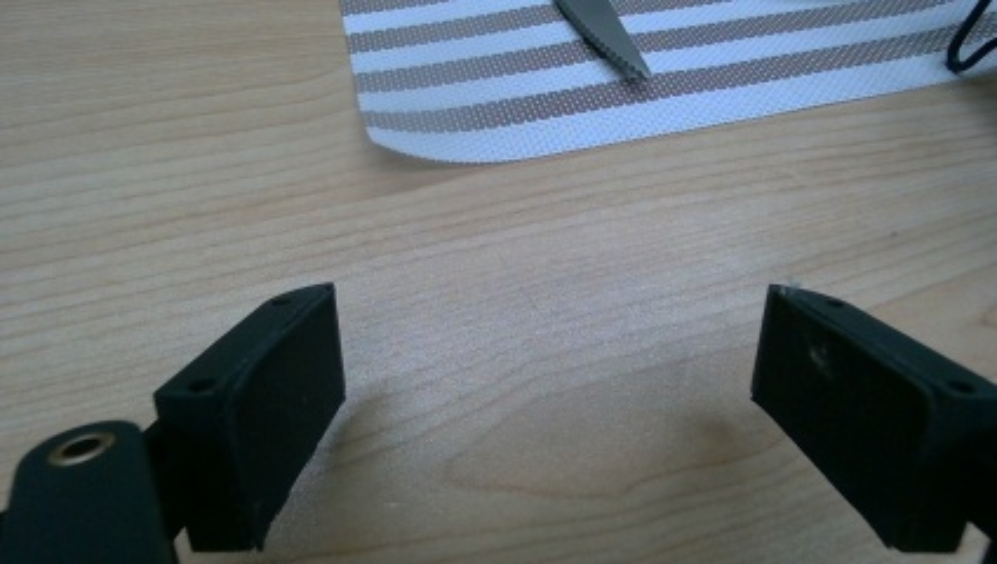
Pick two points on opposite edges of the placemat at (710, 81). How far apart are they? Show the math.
True size: about 19.4 cm
Opposite edges: (356, 81), (946, 81)
Size in pixels = 946 - 356 = 590 px
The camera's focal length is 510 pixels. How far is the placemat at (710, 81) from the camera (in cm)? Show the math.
Distance = focal length * true size / size in pixels = 510 * 19.4 / 590 = 16.8 cm
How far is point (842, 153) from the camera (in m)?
0.151
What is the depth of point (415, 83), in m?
0.161
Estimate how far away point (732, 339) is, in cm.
11.9
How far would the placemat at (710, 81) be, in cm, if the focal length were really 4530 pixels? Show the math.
Distance = focal length * true size / size in pixels = 4530 * 19.4 / 590 = 149.0 cm
